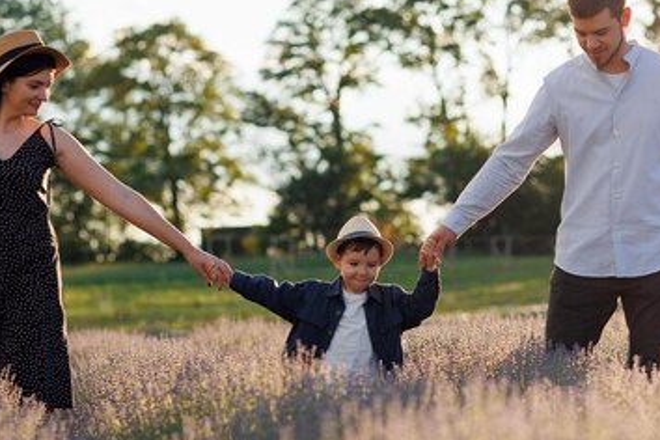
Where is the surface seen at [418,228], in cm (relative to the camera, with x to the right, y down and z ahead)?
(291, 28, 4836)

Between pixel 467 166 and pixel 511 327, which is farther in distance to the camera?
pixel 467 166

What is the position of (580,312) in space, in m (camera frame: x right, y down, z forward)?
(1.05, 0.39, 6.17)

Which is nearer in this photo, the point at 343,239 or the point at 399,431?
the point at 399,431

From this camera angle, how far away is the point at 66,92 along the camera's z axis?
48.0 m

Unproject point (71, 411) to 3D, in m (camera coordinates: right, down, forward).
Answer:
(-1.05, 0.78, 5.99)

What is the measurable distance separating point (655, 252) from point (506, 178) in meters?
0.81

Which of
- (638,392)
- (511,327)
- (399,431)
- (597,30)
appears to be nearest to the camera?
(399,431)

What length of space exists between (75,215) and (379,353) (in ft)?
141

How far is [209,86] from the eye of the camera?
49.2m

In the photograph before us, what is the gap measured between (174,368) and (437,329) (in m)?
3.59

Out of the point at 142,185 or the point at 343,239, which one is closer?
the point at 343,239

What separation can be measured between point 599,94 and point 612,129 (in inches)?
6.1

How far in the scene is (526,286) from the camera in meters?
28.0

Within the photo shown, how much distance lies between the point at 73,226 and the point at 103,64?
17.8 feet

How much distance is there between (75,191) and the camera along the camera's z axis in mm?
48711

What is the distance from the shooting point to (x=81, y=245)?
48.8m

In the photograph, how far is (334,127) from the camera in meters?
47.4

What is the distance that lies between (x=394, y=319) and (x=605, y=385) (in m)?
1.95

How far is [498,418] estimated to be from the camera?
11.4ft

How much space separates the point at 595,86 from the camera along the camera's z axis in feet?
19.5

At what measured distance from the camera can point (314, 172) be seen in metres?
44.8

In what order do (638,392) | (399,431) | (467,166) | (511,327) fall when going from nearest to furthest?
(399,431), (638,392), (511,327), (467,166)
